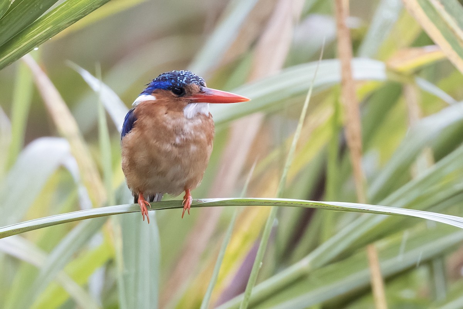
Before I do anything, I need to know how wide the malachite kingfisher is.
4.7 centimetres

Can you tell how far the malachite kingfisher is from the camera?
37.4 centimetres

